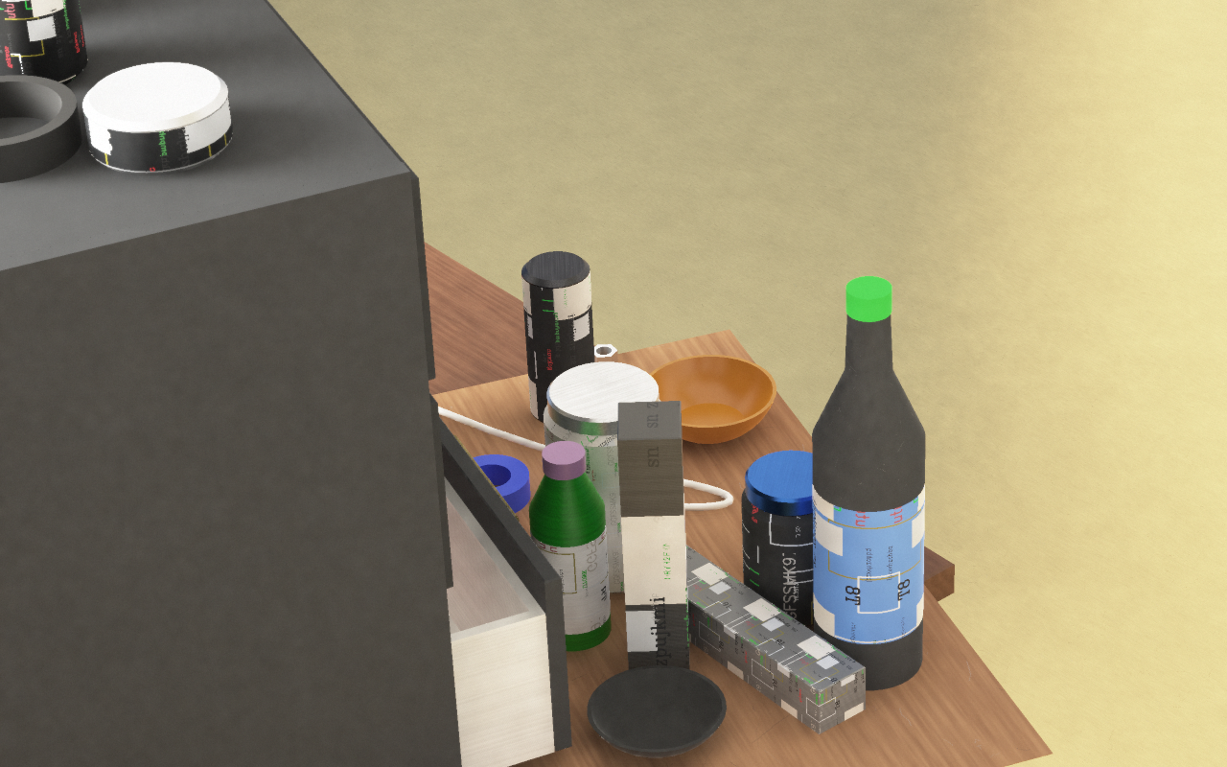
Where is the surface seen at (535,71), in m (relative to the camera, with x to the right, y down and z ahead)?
(-0.116, -0.465, 4.634)

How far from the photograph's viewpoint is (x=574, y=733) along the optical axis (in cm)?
212.5

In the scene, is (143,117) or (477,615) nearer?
(143,117)

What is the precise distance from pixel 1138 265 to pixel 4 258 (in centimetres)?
256.3

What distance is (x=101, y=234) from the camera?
5.742 ft

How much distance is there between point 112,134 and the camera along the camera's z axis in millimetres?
1795

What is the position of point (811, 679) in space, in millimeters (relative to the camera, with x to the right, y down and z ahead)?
(134, 200, 2105)

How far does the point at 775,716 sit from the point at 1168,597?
141.7 centimetres

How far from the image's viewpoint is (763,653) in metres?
2.132

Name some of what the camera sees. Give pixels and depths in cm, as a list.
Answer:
- bowl [657, 710]: 213.6 cm

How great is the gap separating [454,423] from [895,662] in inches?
18.93

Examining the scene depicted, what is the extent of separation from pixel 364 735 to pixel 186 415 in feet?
0.928

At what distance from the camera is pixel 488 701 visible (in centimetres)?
204.3

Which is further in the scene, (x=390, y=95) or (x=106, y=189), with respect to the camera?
(x=390, y=95)

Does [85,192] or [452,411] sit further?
[452,411]

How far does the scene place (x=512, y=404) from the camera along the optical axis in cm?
248.5

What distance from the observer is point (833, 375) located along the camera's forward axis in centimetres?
387.8

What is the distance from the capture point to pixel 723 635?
216.6cm
